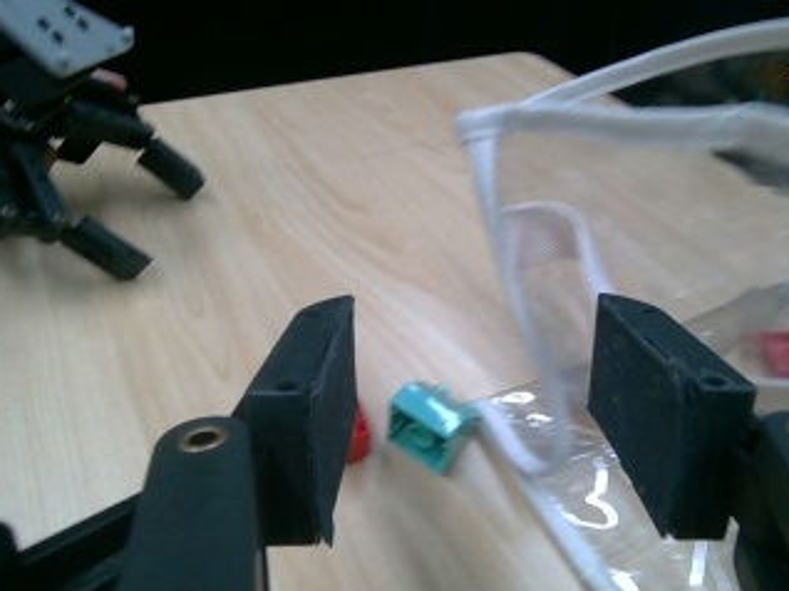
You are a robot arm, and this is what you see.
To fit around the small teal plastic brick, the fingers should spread 0.037 meters.
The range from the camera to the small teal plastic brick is 0.225 meters.
